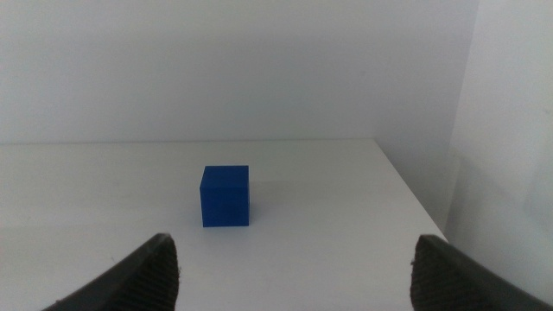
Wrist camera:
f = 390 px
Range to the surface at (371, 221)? about 43cm
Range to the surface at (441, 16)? about 59cm
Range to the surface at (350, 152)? about 61cm
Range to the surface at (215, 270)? about 36cm
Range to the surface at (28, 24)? about 57cm
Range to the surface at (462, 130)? about 63cm
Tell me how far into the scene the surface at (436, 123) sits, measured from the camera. about 66cm
